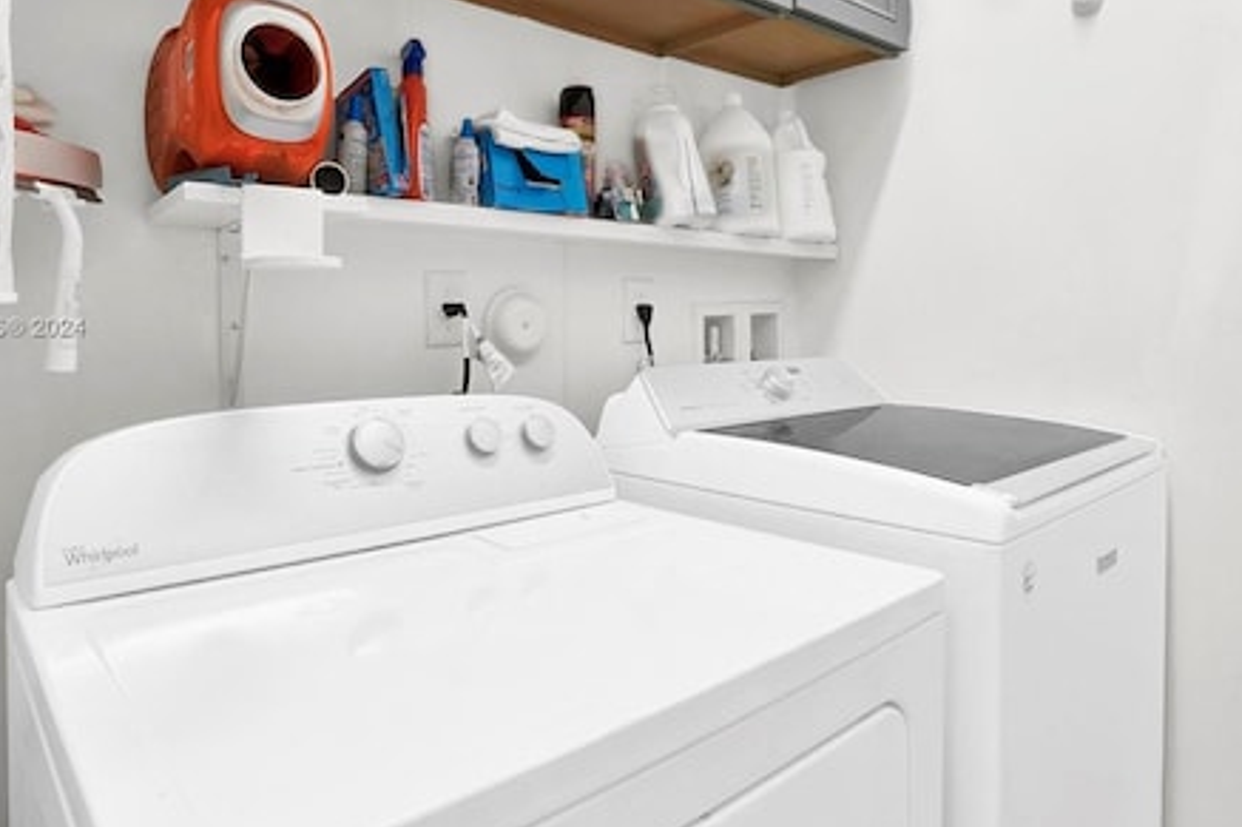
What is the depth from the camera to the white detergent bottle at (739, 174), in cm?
196.6
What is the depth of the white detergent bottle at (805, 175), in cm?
204.1
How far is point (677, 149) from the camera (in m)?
1.843
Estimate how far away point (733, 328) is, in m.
2.211
